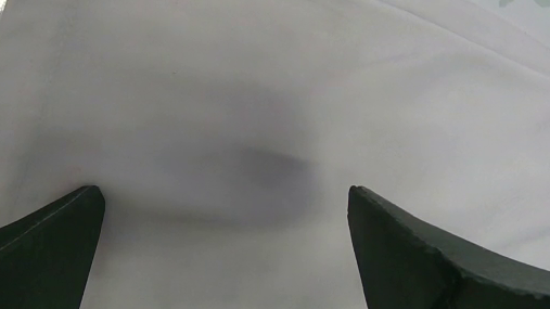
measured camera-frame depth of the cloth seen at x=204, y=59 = 15.2 centimeters
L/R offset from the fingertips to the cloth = left 0.7 centimeters
